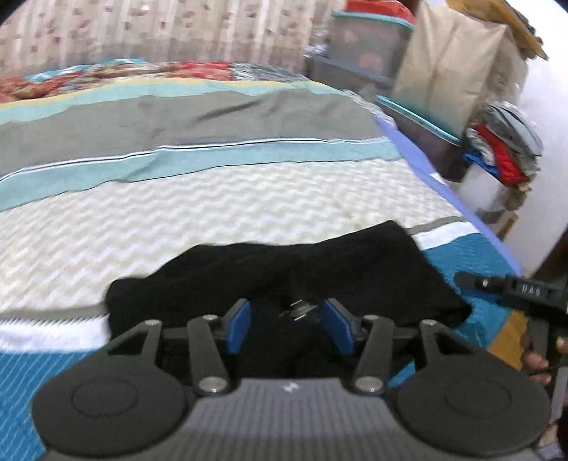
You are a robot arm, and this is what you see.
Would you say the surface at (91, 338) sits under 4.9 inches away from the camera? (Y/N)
N
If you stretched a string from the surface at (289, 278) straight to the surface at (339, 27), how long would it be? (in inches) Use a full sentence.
Measured in 3D, the distance from the surface at (289, 278) to the surface at (339, 27) is 52.0 inches.
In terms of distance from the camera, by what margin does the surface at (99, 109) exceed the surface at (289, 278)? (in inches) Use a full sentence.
In this image, the surface at (99, 109) is behind the surface at (289, 278) by roughly 6.2 inches.
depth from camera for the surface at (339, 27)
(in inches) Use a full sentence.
The picture puts the surface at (339, 27) at a depth of 38.4 inches.
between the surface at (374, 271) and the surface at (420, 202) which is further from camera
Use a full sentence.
Of the pair the surface at (374, 271) and the surface at (420, 202), the one farther out is the surface at (420, 202).
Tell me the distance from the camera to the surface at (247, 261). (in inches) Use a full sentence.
From the viewpoint of this photo, the surface at (247, 261) is 12.2 inches away.
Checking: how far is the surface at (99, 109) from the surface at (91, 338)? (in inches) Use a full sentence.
A straight line from the surface at (99, 109) to the surface at (91, 338) would be 22.4 inches long.
